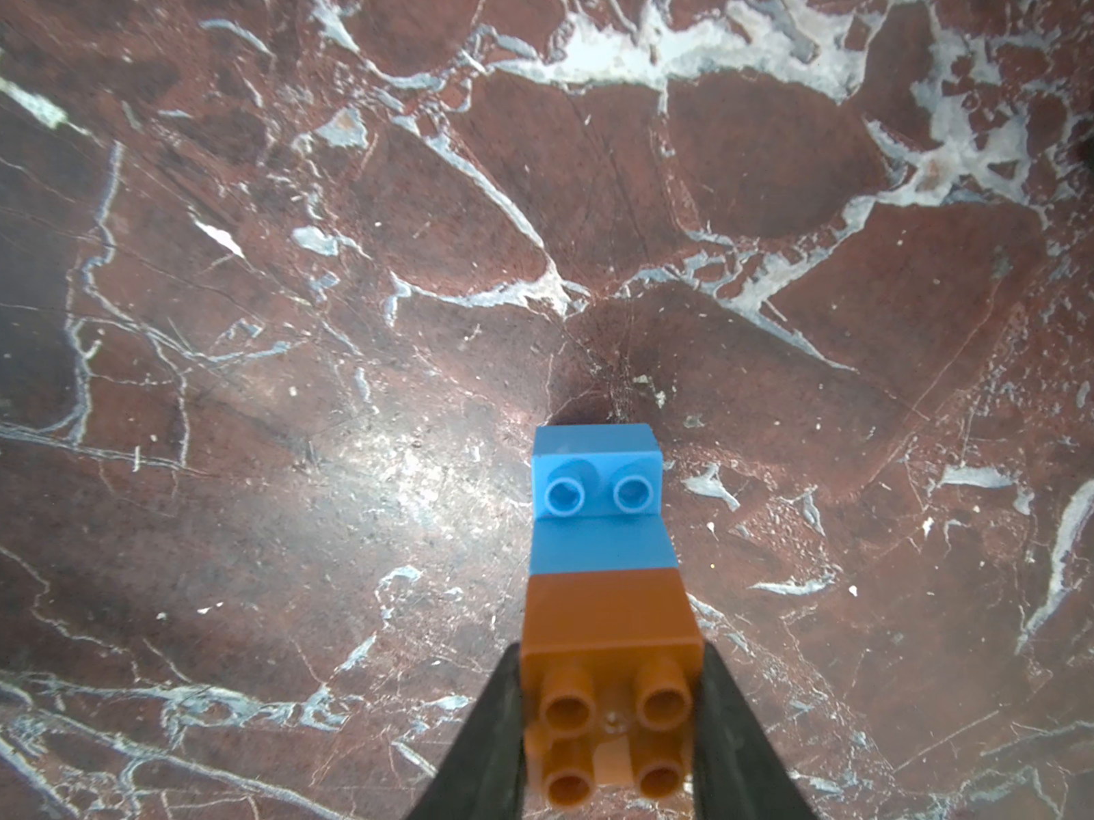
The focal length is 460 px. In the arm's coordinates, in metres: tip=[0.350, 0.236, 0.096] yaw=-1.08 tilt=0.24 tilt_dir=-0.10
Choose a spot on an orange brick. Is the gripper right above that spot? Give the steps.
Orange brick: pixel (604, 607)
Where the gripper would land: (609, 665)
Error right in the image ≈ -0.002 m
Error up in the image ≈ 0.017 m
Image right, in the arm's axes = (cos(yaw), sin(yaw)) = (cos(-1.08), sin(-1.08)) = (0.471, -0.882)
Image up, in the arm's axes = (-sin(yaw), cos(yaw)) = (0.882, 0.471)
Move = error right · image right + error up · image up = -0.002 · (0.471, -0.882) + 0.017 · (0.882, 0.471) = (0.014, 0.010) m
Goal = tip + move = (0.350, 0.236) + (0.014, 0.010) = (0.364, 0.246) m
Length of the move = √(0.014² + 0.010²) = 0.017 m
Lined up (within 0.02 m)? 0.017 < 0.02, so yes
